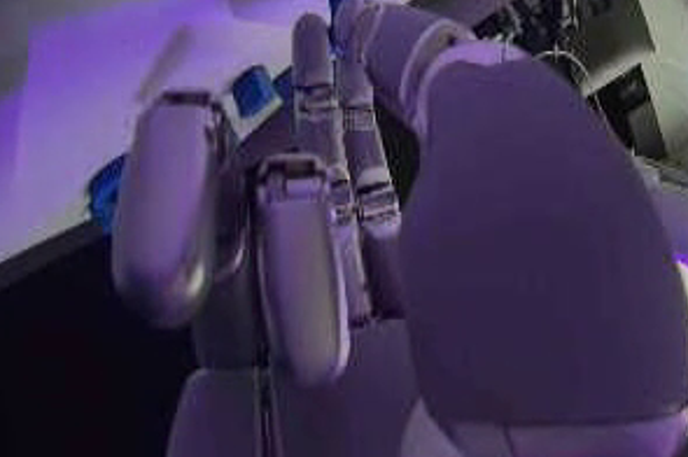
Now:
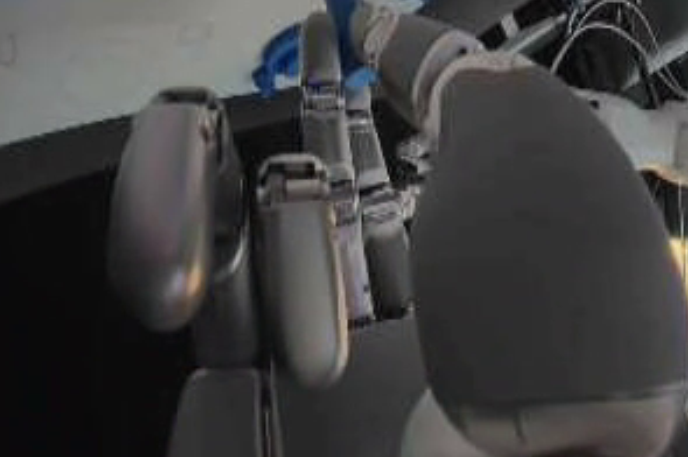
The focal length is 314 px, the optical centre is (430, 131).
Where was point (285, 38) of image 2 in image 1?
[109, 179]
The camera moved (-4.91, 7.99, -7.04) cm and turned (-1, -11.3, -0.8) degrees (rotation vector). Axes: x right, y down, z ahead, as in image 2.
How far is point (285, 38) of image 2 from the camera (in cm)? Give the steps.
Match in image 1: (109, 179)
Lens distortion: too large to triangulate
Estimated depth: about 23.8 cm
